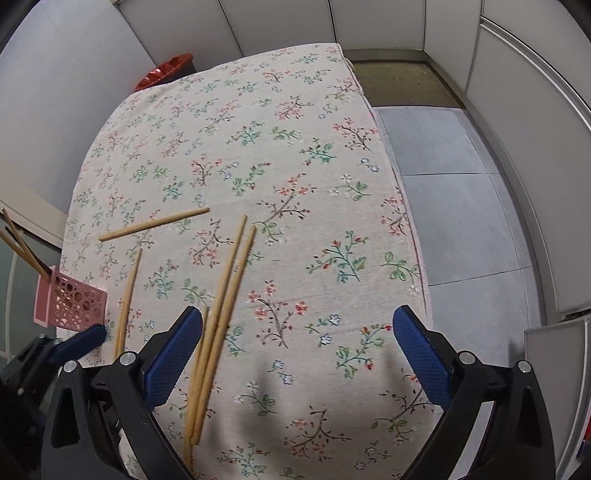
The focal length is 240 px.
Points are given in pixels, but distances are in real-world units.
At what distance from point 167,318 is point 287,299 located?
135 millimetres

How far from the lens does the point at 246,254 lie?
222 mm

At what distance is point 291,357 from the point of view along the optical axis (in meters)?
0.18

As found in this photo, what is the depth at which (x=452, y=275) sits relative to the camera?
17.65 inches

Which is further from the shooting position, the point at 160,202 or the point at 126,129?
the point at 126,129

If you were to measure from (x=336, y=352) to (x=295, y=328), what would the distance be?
39 millimetres

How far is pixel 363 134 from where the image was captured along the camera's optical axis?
0.809ft

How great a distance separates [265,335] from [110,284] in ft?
0.81

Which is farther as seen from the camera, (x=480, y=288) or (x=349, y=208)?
(x=480, y=288)

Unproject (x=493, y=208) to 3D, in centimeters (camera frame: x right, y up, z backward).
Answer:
(53.2, 8.9, -46.9)

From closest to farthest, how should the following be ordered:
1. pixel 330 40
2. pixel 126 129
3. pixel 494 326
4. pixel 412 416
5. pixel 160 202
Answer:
pixel 412 416, pixel 160 202, pixel 494 326, pixel 126 129, pixel 330 40

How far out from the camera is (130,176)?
1.091 ft

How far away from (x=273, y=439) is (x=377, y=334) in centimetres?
12.7

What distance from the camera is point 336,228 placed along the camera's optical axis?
0.691 feet

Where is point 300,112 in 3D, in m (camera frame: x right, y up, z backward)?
(0.006, 0.171, -0.286)

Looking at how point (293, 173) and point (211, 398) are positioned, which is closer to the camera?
point (211, 398)

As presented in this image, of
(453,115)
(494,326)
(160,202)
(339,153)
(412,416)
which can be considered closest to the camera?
(412,416)

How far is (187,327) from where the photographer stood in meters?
0.10

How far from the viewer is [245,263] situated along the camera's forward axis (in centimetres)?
21.8

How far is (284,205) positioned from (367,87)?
79.4cm

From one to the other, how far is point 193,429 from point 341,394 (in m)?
0.15

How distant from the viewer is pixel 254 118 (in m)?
0.30

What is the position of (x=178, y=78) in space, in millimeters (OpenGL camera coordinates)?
(-413, 567, -614)
